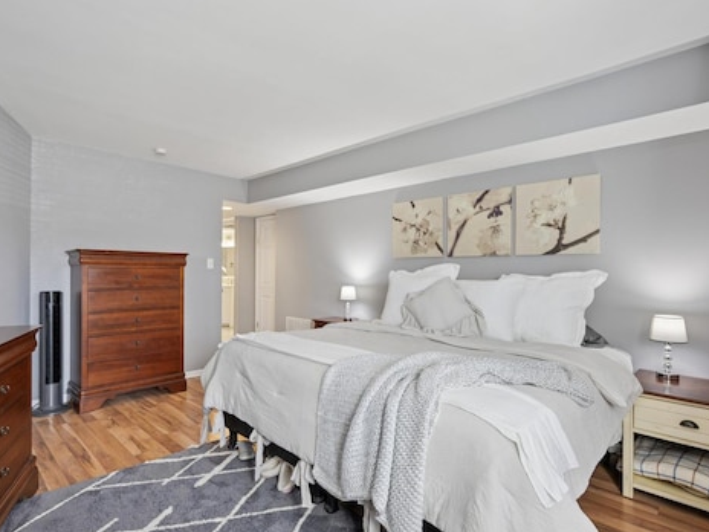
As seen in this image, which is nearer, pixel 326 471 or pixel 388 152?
pixel 326 471

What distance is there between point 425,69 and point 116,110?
230 centimetres

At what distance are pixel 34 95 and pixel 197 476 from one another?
280 cm

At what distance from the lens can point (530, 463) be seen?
4.33 feet

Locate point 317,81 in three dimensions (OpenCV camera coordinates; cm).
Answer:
(-25, -118, 267)

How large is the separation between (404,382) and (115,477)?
1874 millimetres

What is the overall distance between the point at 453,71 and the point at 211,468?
112 inches

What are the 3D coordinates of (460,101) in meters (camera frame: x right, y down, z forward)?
(0.74, -1.16, 3.01)

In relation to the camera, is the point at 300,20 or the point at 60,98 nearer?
the point at 300,20

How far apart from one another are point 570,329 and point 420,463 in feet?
5.63

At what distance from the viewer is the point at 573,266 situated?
10.4 ft

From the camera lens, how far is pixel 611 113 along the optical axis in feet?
8.75

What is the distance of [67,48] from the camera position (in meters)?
2.20

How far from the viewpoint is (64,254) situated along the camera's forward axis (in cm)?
378

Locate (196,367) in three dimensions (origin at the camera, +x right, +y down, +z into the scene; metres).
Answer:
(-1.88, 1.20, 4.71)

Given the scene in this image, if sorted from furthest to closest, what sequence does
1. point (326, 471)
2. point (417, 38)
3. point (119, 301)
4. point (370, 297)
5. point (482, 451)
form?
point (370, 297)
point (119, 301)
point (417, 38)
point (326, 471)
point (482, 451)

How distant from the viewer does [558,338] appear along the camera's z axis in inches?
108

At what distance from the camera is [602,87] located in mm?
2706

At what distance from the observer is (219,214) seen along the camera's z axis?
501cm

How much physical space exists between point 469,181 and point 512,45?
60.7 inches

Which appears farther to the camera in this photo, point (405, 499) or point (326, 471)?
point (326, 471)

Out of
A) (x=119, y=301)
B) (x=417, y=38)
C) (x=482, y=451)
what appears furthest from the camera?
(x=119, y=301)

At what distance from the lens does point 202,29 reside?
2.08m
